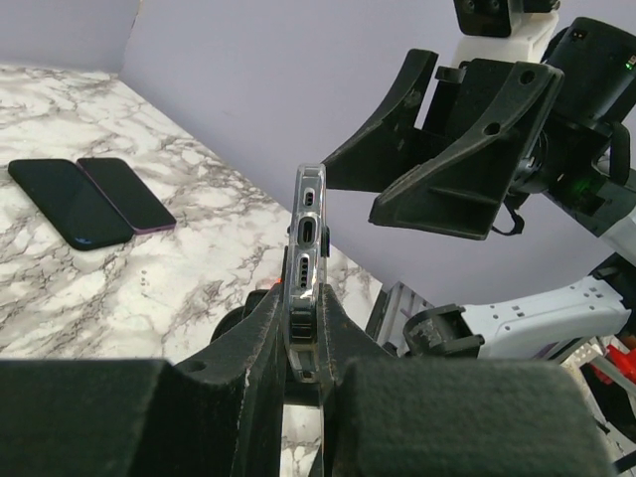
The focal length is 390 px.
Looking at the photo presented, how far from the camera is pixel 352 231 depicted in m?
0.795

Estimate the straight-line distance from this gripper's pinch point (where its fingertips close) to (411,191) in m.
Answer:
0.093

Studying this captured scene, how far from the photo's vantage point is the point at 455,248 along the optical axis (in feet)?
2.455

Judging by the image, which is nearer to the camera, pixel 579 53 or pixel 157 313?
pixel 579 53

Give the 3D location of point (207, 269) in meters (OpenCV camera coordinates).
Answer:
(-0.151, 0.035, 0.517)

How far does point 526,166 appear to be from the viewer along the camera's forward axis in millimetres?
270

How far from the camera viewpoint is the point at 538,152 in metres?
0.275

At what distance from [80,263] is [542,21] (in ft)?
1.494

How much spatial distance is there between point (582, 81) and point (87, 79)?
80.4cm

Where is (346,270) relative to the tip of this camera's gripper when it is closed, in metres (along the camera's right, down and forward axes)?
(0.054, 0.032, 0.582)

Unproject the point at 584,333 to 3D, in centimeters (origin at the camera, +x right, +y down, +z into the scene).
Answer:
(31.5, 10.8, 46.1)

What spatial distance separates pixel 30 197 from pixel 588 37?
1.779 feet

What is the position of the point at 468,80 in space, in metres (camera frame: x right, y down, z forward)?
(0.095, -0.105, 0.249)

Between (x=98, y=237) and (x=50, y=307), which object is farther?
(x=98, y=237)

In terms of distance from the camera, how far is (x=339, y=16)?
673mm

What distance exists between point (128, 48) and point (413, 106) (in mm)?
788

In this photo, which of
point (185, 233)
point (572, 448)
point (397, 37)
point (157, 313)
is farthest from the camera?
point (397, 37)

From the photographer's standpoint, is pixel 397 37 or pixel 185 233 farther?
pixel 397 37

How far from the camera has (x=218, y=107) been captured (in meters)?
0.795

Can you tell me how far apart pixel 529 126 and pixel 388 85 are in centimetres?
51.9

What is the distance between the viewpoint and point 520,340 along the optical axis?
44.8 cm

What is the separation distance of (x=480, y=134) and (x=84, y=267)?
40.1 centimetres

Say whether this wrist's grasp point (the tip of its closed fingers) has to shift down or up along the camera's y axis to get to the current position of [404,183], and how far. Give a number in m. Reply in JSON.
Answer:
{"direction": "up", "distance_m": 0.051}

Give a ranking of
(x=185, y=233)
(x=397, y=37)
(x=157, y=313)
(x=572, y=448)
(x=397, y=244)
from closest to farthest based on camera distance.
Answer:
(x=572, y=448)
(x=157, y=313)
(x=185, y=233)
(x=397, y=37)
(x=397, y=244)

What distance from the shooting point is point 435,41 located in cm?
64.1

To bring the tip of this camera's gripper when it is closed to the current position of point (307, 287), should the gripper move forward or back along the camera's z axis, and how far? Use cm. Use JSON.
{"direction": "back", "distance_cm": 2.6}

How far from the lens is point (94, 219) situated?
456mm
